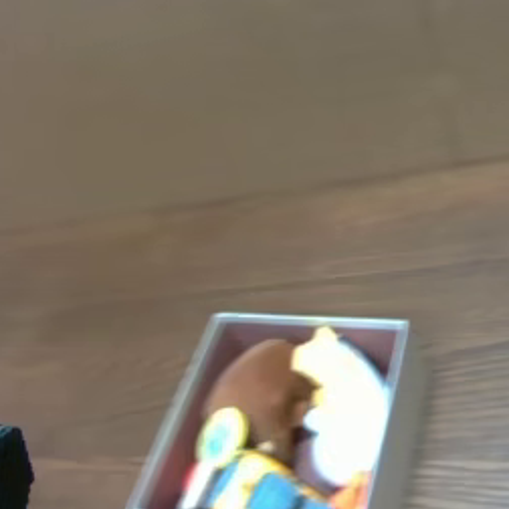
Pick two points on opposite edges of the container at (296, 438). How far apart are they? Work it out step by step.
Physical size ≈ 21.2 cm
Endpoints: (167, 415), (411, 460)
Apparent size = √((411 − 167)² + (460 − 415)²) = 248 px
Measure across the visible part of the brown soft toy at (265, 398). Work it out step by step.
Physical size ≈ 8.0 cm
Endpoints: (249, 429), (294, 348)
Apparent size = √((294 − 249)² + (429 − 348)²) = 93 px
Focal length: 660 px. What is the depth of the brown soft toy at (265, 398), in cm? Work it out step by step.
Distance from the camera = focal length × physical size ÷ apparent size = 660 × 8.0 ÷ 93 = 56.8 cm
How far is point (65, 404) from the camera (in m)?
0.744
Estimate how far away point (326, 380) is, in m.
0.570
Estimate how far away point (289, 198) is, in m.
0.872
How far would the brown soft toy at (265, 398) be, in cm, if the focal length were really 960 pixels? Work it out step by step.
Distance from the camera = focal length × physical size ÷ apparent size = 960 × 8.0 ÷ 93 = 82.6 cm
